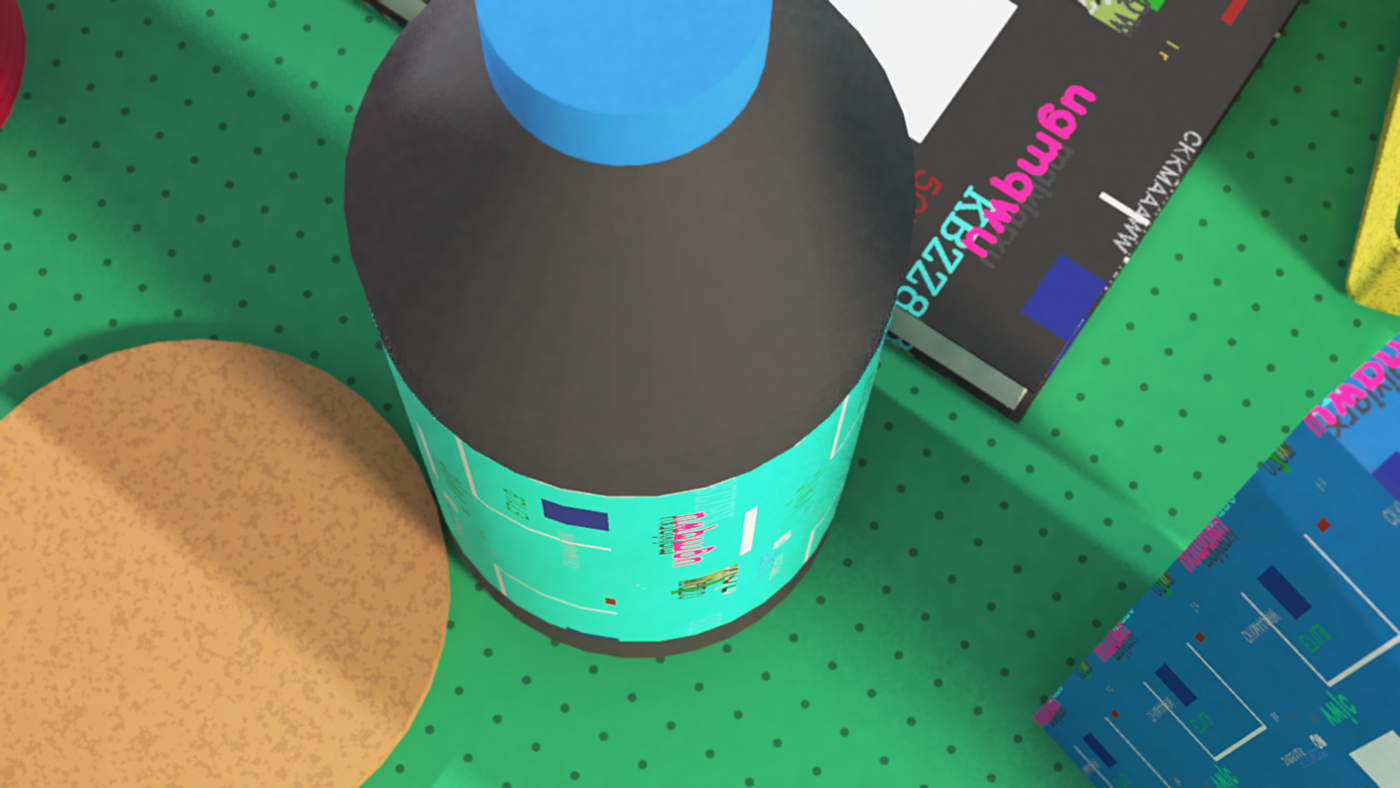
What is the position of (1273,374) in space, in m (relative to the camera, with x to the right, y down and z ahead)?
(0.100, -0.003, 0.415)

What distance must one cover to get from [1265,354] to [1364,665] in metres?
0.164

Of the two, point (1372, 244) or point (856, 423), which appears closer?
point (856, 423)

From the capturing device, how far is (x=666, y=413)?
0.274 m

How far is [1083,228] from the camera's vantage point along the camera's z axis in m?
0.401

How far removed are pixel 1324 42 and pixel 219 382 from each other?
20.7 centimetres

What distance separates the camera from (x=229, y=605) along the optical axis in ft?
1.298

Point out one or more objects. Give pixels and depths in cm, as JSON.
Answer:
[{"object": "bottle", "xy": [633, 294], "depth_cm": 26.2}]

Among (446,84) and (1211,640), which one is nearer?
(446,84)

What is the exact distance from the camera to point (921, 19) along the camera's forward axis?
0.412 meters

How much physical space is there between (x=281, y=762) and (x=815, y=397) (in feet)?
0.479

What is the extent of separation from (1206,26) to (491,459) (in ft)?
0.584

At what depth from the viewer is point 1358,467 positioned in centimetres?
22.6

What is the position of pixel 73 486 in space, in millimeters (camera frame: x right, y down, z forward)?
(-106, 16, 401)

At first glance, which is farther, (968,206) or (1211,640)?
(968,206)

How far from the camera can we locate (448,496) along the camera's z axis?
348 millimetres

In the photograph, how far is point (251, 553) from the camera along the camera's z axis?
398 mm

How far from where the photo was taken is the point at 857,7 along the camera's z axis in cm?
41.3
